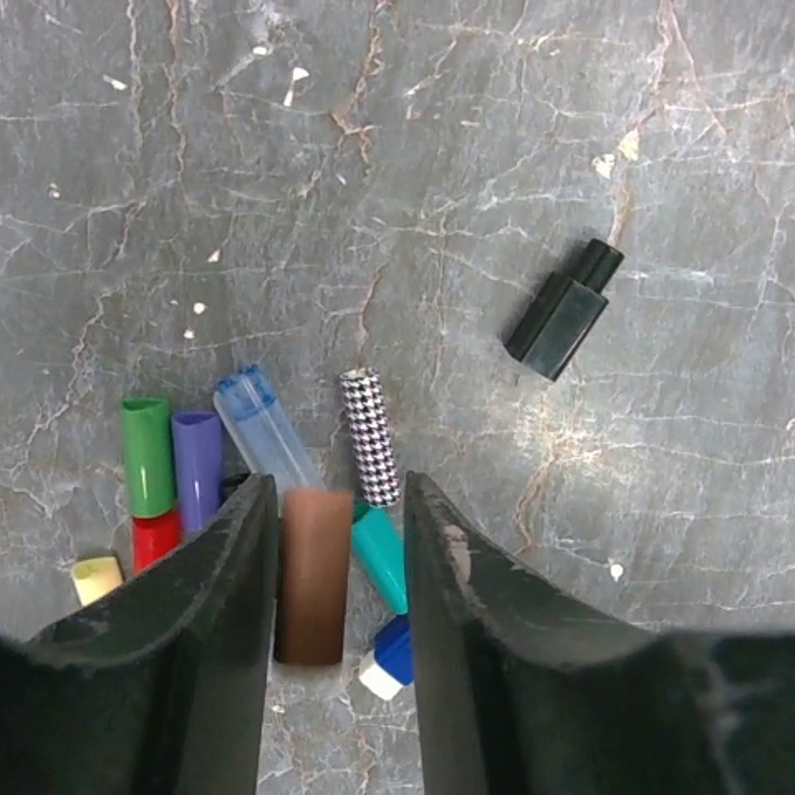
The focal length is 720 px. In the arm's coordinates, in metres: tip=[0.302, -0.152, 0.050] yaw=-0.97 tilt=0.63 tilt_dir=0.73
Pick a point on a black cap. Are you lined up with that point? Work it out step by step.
Black cap: at (563, 310)
Going straight down, the gripper lands at: (339, 489)
Offset right in the image ≈ 0.049 m
Offset up in the image ≈ 0.033 m
Image right, in the arm's axes = (cos(yaw), sin(yaw)) = (cos(-0.97), sin(-0.97)) = (0.565, -0.825)
Image up, in the arm's axes = (-sin(yaw), cos(yaw)) = (0.825, 0.565)
Move = offset right * image right + offset up * image up = 0.049 * (0.565, -0.825) + 0.033 * (0.825, 0.565) = (0.055, -0.022) m
Goal = tip + move = (0.302, -0.152) + (0.055, -0.022) = (0.357, -0.174) m
Length of the move = sqrt(0.055^2 + (-0.022)^2) = 0.059 m
Lined up (within 0.02 m)? 0.059 >= 0.02, so no
